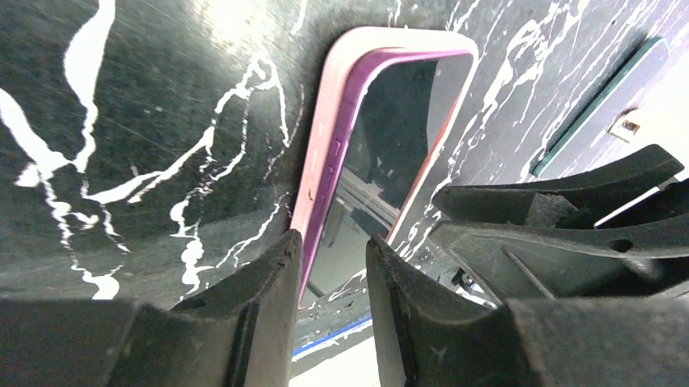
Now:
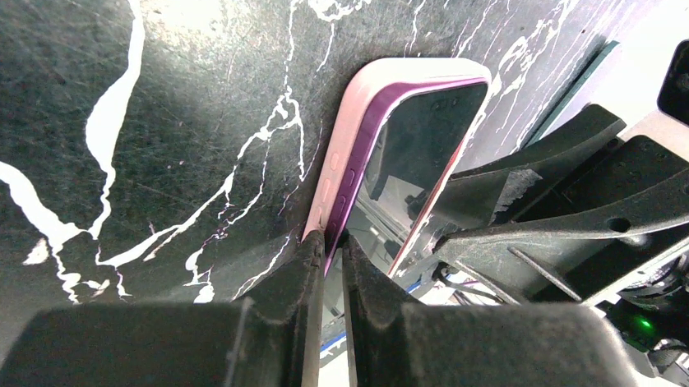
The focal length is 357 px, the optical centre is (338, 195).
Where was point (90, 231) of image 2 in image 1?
[75, 163]
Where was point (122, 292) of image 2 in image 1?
[110, 231]
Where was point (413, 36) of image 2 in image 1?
[397, 7]
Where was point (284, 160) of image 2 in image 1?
[265, 122]
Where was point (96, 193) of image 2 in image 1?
[79, 127]
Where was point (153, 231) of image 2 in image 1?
[135, 173]
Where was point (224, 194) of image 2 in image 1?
[204, 147]
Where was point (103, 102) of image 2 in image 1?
[78, 39]
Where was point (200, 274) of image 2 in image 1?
[187, 227]
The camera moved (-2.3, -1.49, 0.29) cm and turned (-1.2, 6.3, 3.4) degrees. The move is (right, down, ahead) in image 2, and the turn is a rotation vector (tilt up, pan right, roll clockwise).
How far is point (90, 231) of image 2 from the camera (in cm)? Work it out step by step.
Match in image 1: (75, 163)
Lens distortion: small
Corrected for the turn = (75, 163) rotated by (1.2, -6.3, -3.4) degrees = (6, 170)
Parallax in x = 6 - 90 = -84 px
Pixels from centre = 6 - 338 = -332 px
Depth = (focal length * move right - pixels from centre * move ahead) / parallax = (357 * (-2.3) - (-332) * 0.29) / (-84) = (-821.1 - (-96.28)) / (-84) = -724.82 / (-84) = 8.6 cm
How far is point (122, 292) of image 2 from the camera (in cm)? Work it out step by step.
Match in image 1: (110, 231)
Lens distortion: small
Corrected for the turn = (110, 231) rotated by (1.2, -6.3, -3.4) degrees = (54, 242)
Parallax in x = 54 - 122 = -68 px
Pixels from centre = 54 - 338 = -284 px
Depth = (focal length * move right - pixels from centre * move ahead) / parallax = (357 * (-2.3) - (-284) * 0.29) / (-68) = (-821.1 - (-82.36)) / (-68) = -738.74 / (-68) = 10.9 cm
